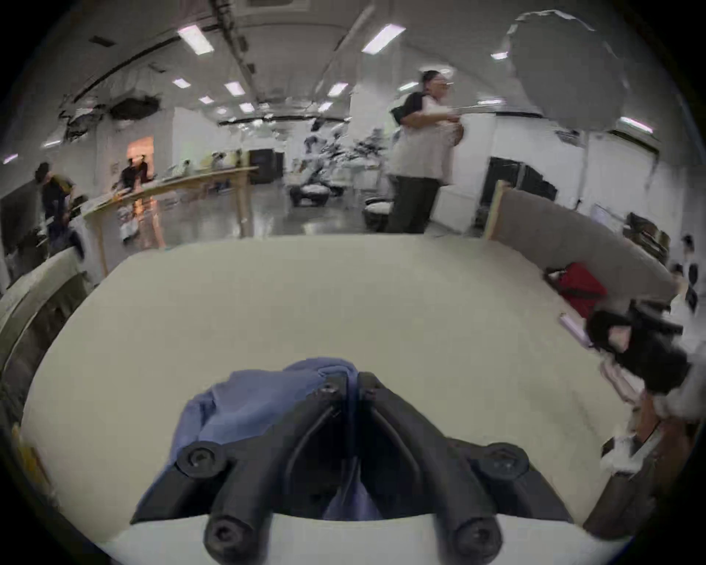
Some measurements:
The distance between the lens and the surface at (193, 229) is 2423 millimeters.
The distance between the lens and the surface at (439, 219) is 2991 millimeters.
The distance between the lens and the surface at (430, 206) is 1420 millimeters.
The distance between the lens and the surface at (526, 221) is 823 millimeters.
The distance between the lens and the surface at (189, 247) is 700 millimeters.
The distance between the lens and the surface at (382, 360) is 334 millimeters.
